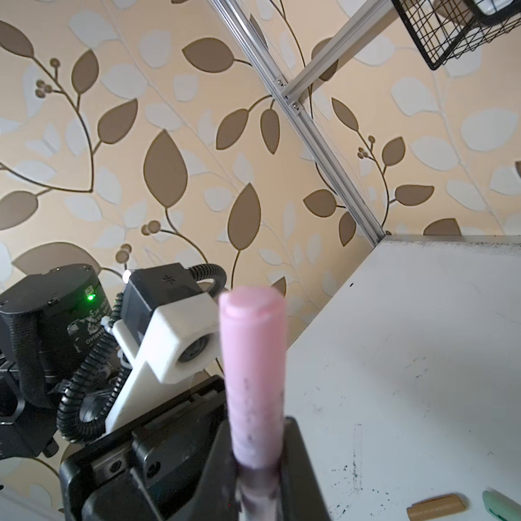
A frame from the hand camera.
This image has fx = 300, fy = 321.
Say the move that gets the fingers lined up with the green cap seen at (520,517).
(A) 0.240 meters left; 0.227 meters up (B) 0.240 meters right; 0.227 meters up (C) 0.240 meters right; 0.227 meters down (D) 0.240 meters left; 0.227 meters down
(C) 0.240 meters right; 0.227 meters down
